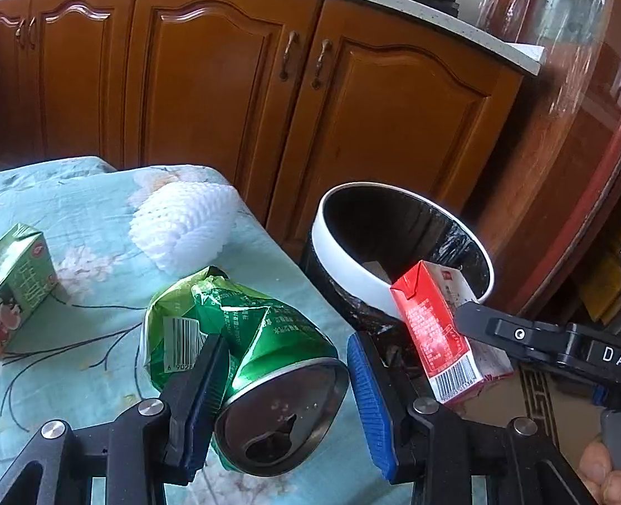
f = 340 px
Say the depth of the surface at (465, 132).
A: 26.6 in
B: 16.1 in
C: 44.1 in
D: 9.7 in
A: 26.6 in
What is the distance between the camera and the surface at (248, 114)?
A: 29.0 in
B: 60.6 in
C: 13.9 in
D: 6.6 in
A: 29.0 in
hey which is further back, the surface at (224, 456) or the surface at (427, 160)
A: the surface at (224, 456)
B: the surface at (427, 160)
B: the surface at (427, 160)
Estimate the distance between the camera and the surface at (438, 360).
A: 7.1 in
B: 3.7 in
C: 2.0 in
A: 7.1 in
How do the surface at (405, 398) and the surface at (308, 90) compare, which is closer to the camera?
A: the surface at (308, 90)
B: the surface at (405, 398)
B: the surface at (405, 398)
Give an estimate of the distance between the surface at (438, 360) and the surface at (465, 132).
A: 25.6 in
B: 55.3 in
A: 25.6 in
